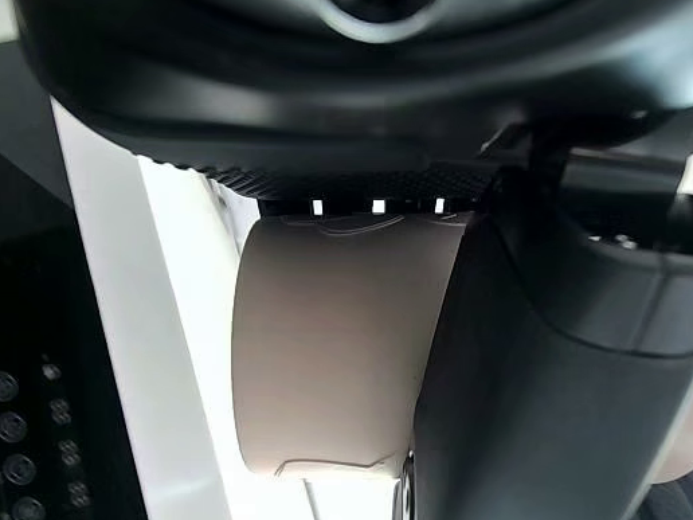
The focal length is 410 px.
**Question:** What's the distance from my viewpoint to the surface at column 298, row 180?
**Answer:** 4 inches

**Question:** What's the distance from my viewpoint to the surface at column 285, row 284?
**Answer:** 4 inches

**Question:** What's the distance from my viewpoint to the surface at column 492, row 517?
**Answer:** 3 inches

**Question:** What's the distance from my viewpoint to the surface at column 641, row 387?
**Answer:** 2 inches

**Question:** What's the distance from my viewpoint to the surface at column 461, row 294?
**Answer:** 3 inches

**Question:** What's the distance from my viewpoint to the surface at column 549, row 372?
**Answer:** 2 inches

